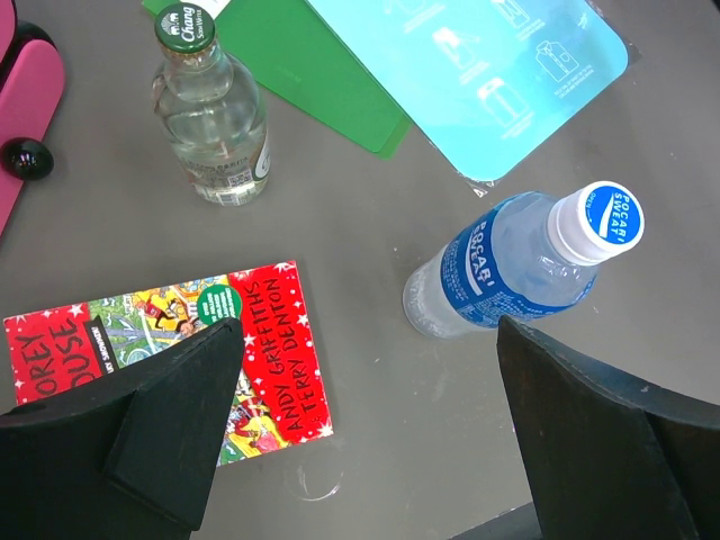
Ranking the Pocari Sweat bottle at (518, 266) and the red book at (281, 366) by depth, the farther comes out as the red book.
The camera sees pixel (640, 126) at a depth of 439mm.
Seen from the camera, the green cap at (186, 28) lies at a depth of 201mm.
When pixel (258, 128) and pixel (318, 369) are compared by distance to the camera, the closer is pixel (258, 128).
